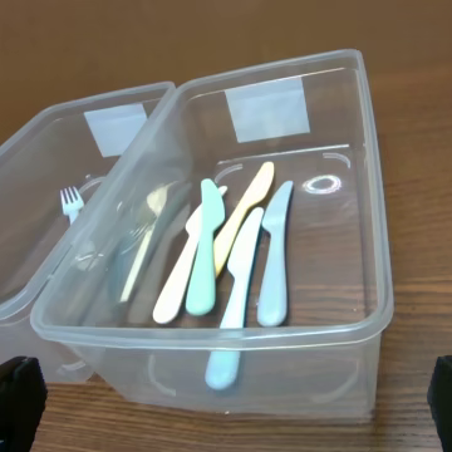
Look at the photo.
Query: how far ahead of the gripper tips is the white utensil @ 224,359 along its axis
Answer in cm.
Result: 7.5 cm
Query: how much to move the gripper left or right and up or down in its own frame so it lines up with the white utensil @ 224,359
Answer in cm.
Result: Left 0.4 cm and down 6.5 cm
